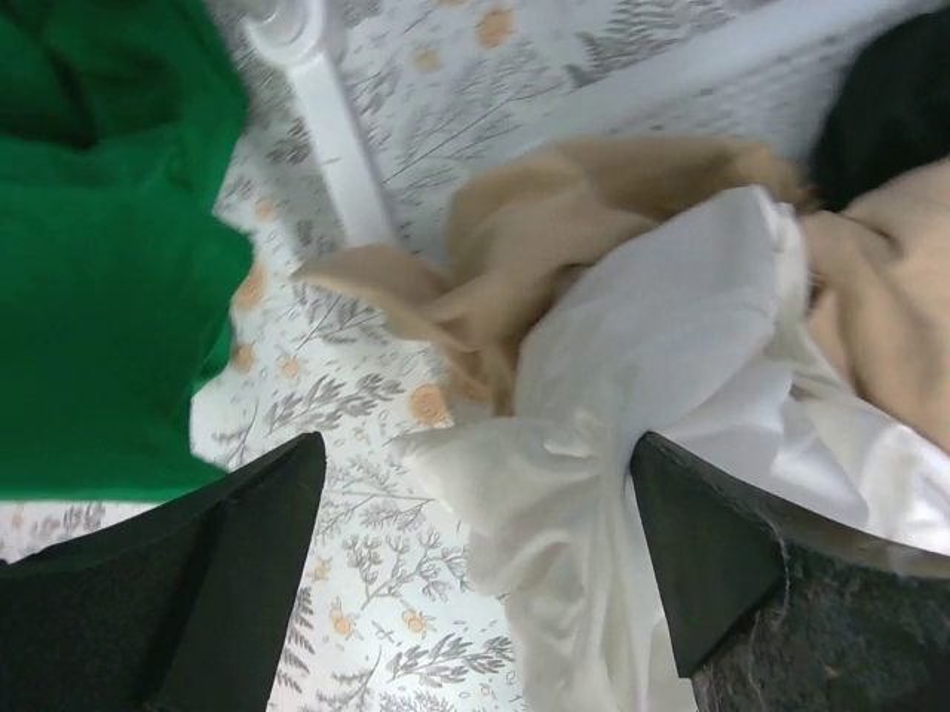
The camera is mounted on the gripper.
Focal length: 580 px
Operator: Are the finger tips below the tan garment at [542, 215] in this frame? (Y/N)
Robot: Y.
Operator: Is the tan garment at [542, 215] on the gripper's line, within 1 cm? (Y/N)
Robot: N.
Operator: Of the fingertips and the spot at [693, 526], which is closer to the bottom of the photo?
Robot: The spot at [693, 526] is closer to the bottom edge than the fingertips.
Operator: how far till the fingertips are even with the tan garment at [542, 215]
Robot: 10.4 cm more.
